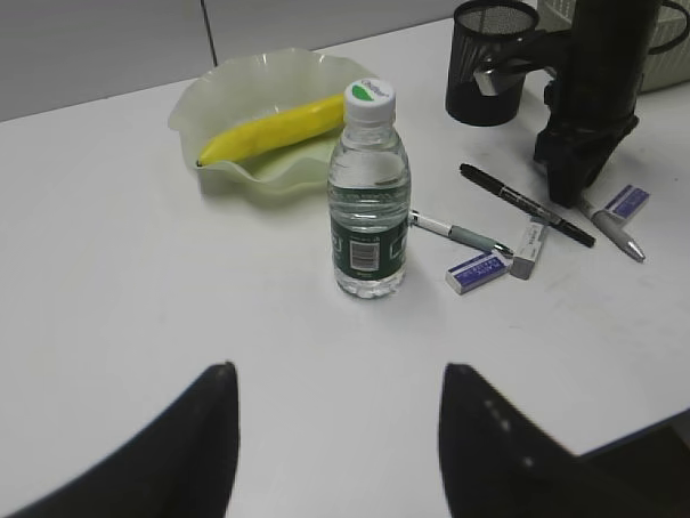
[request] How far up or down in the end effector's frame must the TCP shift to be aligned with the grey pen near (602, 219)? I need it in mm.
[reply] Down by 70 millimeters
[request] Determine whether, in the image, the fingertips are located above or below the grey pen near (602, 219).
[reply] Below
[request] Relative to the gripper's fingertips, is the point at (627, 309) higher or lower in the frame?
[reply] Higher
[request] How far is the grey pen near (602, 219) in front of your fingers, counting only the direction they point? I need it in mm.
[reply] 361 millimeters
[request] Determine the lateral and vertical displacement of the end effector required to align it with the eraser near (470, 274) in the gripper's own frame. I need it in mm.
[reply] Right by 110 millimeters, down by 100 millimeters
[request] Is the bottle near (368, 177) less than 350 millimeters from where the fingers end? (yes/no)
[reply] Yes
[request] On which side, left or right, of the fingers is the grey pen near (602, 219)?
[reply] Right
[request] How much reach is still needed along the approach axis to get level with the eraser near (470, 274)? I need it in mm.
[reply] 311 millimeters
